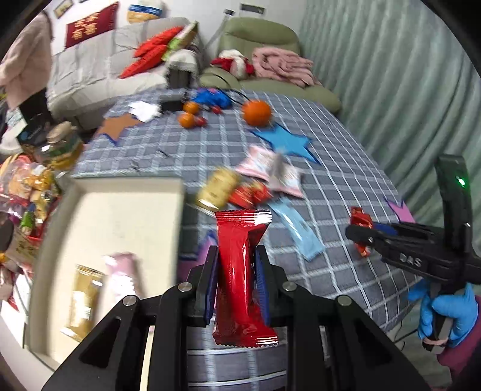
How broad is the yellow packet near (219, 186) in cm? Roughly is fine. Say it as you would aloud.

four centimetres

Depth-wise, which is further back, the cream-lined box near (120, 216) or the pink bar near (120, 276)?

the cream-lined box

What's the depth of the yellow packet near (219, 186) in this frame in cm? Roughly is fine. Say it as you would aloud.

twenty-seven centimetres

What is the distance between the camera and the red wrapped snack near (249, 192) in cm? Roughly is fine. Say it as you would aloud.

twenty-five centimetres

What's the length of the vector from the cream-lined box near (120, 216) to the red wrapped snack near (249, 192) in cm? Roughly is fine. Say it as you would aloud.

nineteen centimetres

